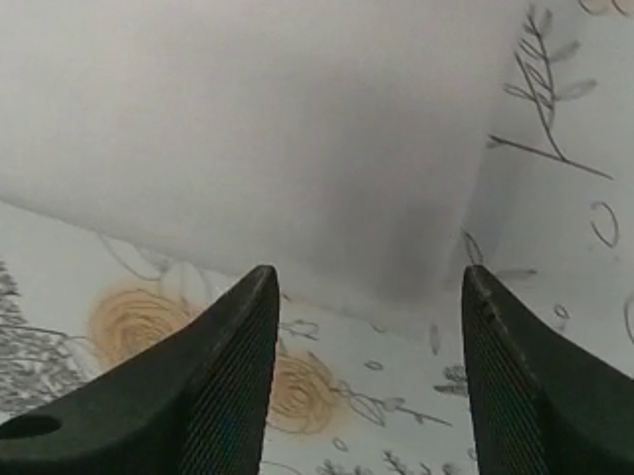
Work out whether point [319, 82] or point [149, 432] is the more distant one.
point [319, 82]
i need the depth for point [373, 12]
approximately 16.3 centimetres
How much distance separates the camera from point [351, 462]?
approximately 22.1 centimetres
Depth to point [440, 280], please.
approximately 18.7 centimetres
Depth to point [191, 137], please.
approximately 19.3 centimetres
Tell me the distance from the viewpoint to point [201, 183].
approximately 19.8 centimetres
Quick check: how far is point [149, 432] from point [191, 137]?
approximately 12.6 centimetres
